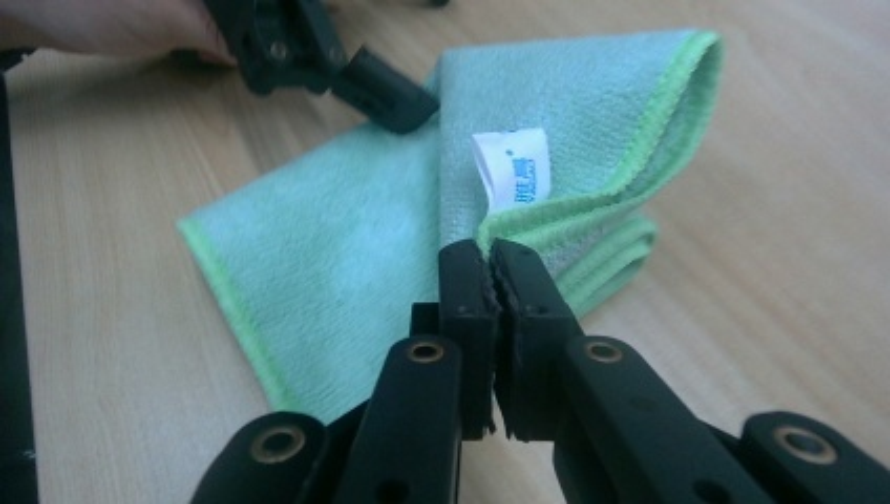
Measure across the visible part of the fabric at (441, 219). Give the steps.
Physical span ≈ 15.9 cm
Opposite edges: (233, 327), (717, 78)
Span in the image = √((717 - 233)² + (327 - 78)²) = 544 px
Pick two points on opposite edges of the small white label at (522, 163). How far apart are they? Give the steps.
Physical span ≈ 1.9 cm
Opposite edges: (481, 174), (548, 157)
Span in the image = √((548 - 481)² + (174 - 157)²) = 69 px
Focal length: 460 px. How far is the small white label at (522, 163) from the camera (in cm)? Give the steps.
Distance = focal length × physical span / span in the image = 460 × 1.9 / 69 = 12.7 cm
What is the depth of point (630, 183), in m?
0.112
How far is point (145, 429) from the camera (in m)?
0.152
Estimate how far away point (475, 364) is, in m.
0.078
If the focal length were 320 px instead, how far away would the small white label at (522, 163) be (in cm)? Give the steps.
Distance = focal length × physical span / span in the image = 320 × 1.9 / 69 = 8.8 cm
